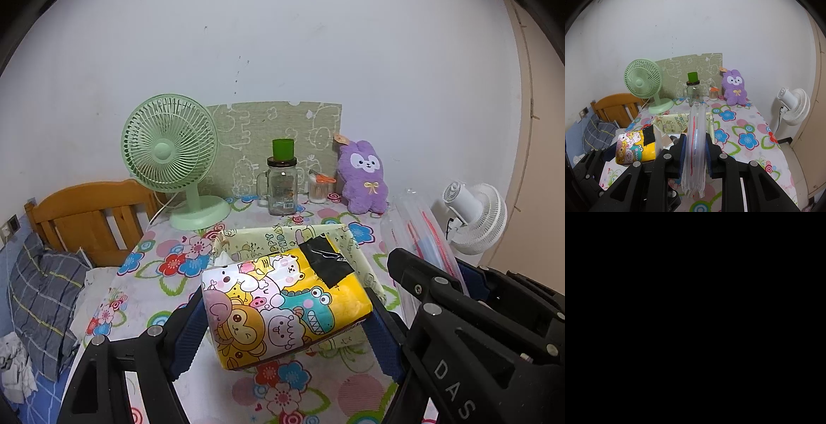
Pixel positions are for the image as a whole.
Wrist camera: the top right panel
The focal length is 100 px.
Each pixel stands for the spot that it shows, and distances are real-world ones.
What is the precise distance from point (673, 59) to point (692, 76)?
209mm

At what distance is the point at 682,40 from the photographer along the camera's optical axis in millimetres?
488

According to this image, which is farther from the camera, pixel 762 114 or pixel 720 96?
pixel 762 114

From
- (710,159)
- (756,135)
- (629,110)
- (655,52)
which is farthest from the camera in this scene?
(629,110)

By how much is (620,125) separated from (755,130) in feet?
3.834

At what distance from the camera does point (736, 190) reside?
0.041 meters

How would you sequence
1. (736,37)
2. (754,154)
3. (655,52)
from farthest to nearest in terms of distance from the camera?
1. (655,52)
2. (736,37)
3. (754,154)

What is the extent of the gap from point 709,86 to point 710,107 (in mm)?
175

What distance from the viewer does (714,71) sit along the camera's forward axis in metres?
0.585

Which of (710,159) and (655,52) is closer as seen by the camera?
(710,159)

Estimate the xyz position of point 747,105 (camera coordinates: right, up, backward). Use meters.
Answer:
(0.293, 0.032, -0.506)

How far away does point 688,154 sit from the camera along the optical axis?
0.317ft

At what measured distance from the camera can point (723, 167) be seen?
6.8 cm

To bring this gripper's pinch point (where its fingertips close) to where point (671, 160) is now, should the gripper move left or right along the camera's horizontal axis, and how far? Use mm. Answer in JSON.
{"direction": "left", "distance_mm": 20}

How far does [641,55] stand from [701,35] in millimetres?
415

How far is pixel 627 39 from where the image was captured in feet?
1.519

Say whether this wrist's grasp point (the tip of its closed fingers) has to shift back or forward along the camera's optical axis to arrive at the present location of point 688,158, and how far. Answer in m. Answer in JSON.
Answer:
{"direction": "back", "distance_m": 0.034}

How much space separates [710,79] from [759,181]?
2.056ft

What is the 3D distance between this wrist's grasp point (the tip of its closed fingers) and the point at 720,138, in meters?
0.245

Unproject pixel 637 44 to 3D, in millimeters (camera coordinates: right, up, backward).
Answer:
(-397, 465, -492)

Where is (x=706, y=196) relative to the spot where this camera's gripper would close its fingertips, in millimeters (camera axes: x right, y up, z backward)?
(30, -173, -54)

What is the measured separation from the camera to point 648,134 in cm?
11.9

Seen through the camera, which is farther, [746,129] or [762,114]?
[762,114]

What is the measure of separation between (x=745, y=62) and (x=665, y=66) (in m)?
0.519

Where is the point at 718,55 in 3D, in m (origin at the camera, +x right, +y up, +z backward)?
(0.141, 0.340, -0.526)

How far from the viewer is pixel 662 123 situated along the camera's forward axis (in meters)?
0.355

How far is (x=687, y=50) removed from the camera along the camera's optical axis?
52.6 cm
